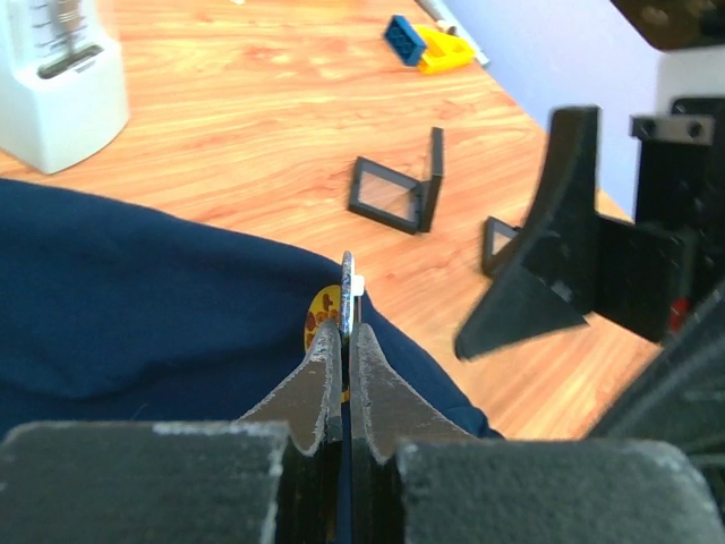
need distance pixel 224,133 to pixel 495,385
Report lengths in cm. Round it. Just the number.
32
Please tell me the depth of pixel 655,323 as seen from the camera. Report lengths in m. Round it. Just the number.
0.21
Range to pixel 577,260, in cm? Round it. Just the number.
22
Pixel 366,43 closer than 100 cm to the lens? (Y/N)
Y
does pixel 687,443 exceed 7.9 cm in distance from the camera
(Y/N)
Y
